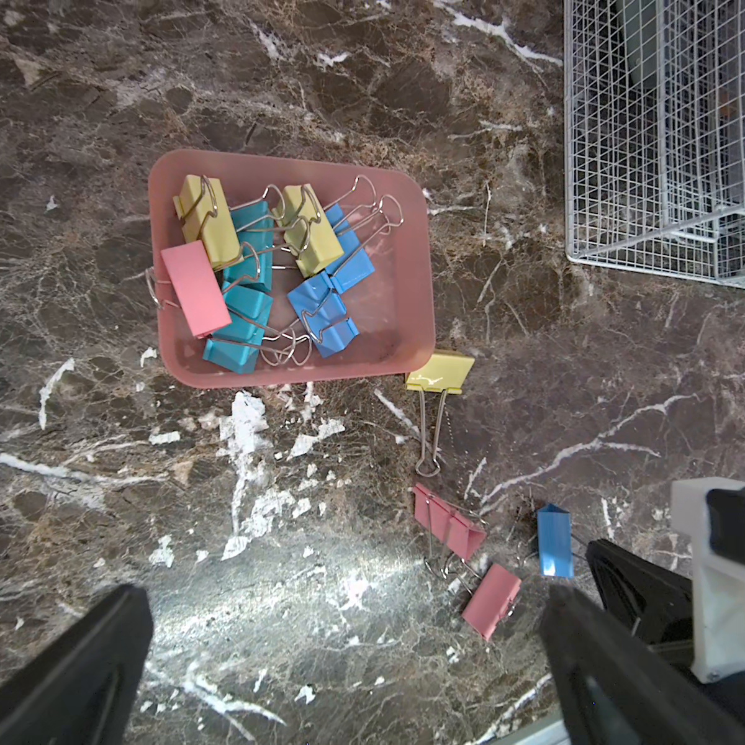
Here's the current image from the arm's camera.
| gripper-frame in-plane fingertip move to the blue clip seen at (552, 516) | right by 7 inches, down by 7 inches |
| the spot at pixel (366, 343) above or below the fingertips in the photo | above |
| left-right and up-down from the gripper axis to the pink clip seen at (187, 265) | left by 4 inches, up by 1 inch |
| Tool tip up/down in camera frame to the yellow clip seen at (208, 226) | up |
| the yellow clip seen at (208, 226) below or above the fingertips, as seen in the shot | above |
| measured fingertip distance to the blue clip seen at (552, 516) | 13 inches |
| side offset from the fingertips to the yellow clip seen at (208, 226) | left by 3 inches |
